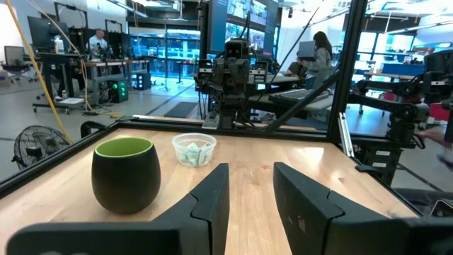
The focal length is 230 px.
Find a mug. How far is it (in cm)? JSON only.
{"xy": [124, 166], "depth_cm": 32.3}
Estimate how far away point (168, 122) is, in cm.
81.5
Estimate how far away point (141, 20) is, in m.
5.47
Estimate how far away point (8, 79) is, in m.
5.25
